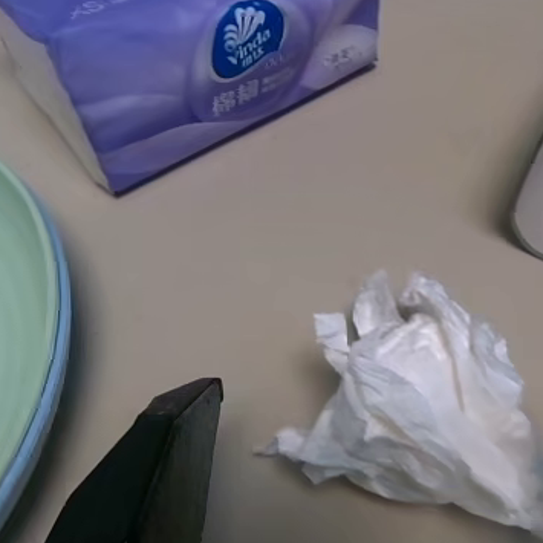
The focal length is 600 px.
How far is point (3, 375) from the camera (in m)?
0.156
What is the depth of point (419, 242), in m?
0.189
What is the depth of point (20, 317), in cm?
16.3
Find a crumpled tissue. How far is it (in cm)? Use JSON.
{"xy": [419, 401], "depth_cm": 12.3}
